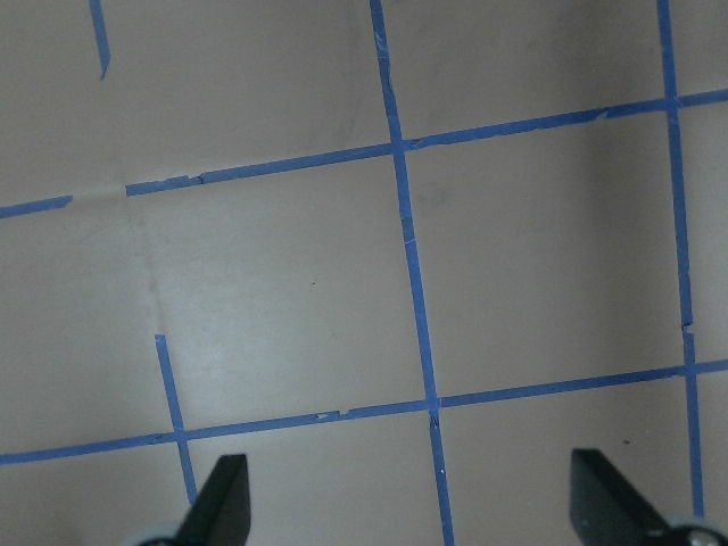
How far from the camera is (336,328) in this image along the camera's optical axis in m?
0.494

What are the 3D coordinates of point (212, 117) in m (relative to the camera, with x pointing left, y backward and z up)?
(0.137, -0.471, 0.138)

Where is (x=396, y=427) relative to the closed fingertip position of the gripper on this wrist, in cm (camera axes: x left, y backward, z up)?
(-1.7, -34.5, -8.9)

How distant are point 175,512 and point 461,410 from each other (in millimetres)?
302

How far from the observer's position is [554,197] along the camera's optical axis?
0.469m

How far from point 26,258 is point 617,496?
1.758 feet

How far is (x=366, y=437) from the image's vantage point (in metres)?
0.508

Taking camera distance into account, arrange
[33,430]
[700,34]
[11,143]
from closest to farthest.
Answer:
[700,34]
[11,143]
[33,430]

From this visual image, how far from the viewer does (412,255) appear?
18.95 inches

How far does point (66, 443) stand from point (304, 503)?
24.2 cm

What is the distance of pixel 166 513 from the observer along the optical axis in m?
0.528

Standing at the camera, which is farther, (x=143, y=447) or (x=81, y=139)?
(x=143, y=447)

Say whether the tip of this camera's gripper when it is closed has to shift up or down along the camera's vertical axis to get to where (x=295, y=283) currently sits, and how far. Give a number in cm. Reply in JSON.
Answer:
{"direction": "up", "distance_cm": 4.8}

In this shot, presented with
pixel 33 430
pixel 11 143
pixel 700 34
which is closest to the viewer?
pixel 700 34

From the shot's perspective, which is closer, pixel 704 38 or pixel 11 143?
pixel 704 38

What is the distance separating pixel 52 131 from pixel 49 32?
8.6 centimetres

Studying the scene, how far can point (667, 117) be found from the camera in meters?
0.455

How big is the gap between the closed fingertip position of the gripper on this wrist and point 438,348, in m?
0.337

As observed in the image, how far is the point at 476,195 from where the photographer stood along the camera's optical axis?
471mm

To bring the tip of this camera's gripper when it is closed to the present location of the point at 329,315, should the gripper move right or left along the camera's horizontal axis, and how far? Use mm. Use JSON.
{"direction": "left", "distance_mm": 46}

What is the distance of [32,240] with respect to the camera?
493 mm

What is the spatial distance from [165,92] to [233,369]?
0.850 ft

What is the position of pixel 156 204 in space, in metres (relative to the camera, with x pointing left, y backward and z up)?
(0.192, -0.483, 0.063)

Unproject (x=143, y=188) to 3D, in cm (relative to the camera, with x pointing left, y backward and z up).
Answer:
(20.3, -48.2, 7.7)

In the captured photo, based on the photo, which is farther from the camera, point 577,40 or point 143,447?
point 143,447

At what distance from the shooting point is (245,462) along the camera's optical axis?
0.146 metres

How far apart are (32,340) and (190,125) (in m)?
0.258
